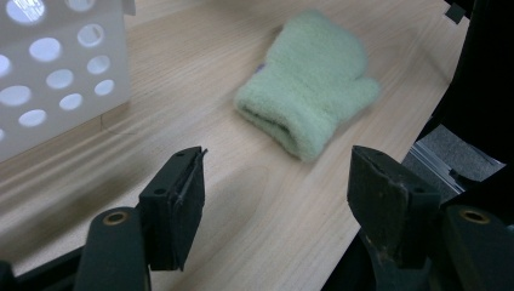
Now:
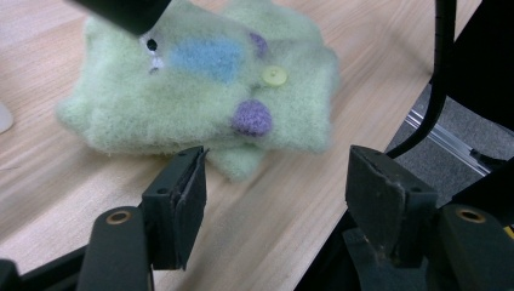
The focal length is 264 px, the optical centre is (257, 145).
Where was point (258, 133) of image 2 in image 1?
moved
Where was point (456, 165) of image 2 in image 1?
[436, 183]
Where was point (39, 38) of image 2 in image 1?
[137, 29]
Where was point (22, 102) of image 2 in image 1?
[131, 81]
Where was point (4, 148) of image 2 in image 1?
[123, 117]
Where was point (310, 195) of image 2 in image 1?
hidden
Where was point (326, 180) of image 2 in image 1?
hidden
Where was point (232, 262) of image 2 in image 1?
[302, 224]
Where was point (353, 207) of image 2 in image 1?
on the gripper
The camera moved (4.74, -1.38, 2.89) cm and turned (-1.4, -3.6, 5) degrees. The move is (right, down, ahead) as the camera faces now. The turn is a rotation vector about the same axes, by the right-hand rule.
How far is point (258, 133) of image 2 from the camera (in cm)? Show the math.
Match in image 1: it moved, so can't triangulate
Estimated depth ≈ 11.6 cm
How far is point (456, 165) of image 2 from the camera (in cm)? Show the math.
Match in image 1: (436, 183)
Lens distortion: small
With the camera's turn undone = (436, 183) rotated by (1.4, 3.6, -5) degrees = (463, 161)
Parallax in x = 463 − 456 = 7 px, too small to triangulate
Estimated depth ≈ 86.9 cm
